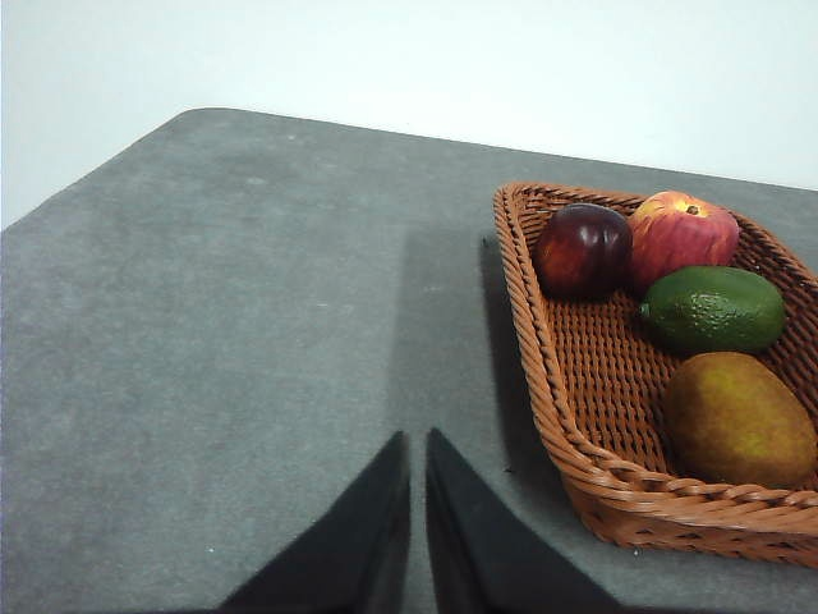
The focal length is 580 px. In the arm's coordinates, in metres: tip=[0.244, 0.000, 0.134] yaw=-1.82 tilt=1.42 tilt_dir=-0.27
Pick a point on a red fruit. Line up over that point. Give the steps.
Red fruit: at (680, 230)
Spot straight below the gripper: below the image
Gap right in the image ~ 0.170 m
Gap up in the image ~ 0.253 m
Image right, in the arm's axes = (cos(yaw), sin(yaw)) = (cos(-1.82), sin(-1.82)) = (-0.247, -0.969)
Image up, in the arm's axes = (-sin(yaw), cos(yaw)) = (0.969, -0.247)
Move = gap right * image right + gap up * image up = 0.170 * (-0.247, -0.969) + 0.253 * (0.969, -0.247) = (0.203, -0.227) m
New position = tip + move = (0.244, 0.000) + (0.203, -0.227) = (0.447, -0.227) m
Distance to move = sqrt(0.203**2 + (-0.227)**2) = 0.305 m
Already lined up (within 0.02 m)? 0.305 >= 0.02, so no
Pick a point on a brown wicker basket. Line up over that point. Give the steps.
Brown wicker basket: at (597, 376)
Spot straight below the gripper: below the image
Gap right in the image ~ 0.113 m
Gap up in the image ~ 0.177 m
Image right, in the arm's axes = (cos(yaw), sin(yaw)) = (cos(-1.82), sin(-1.82)) = (-0.247, -0.969)
Image up, in the arm's axes = (-sin(yaw), cos(yaw)) = (0.969, -0.247)
Move = gap right * image right + gap up * image up = 0.113 * (-0.247, -0.969) + 0.177 * (0.969, -0.247) = (0.144, -0.153) m
New position = tip + move = (0.244, 0.000) + (0.144, -0.153) = (0.388, -0.153) m
Distance to move = sqrt(0.144**2 + (-0.153)**2) = 0.210 m
Already lined up (within 0.02 m)? 0.210 >= 0.02, so no
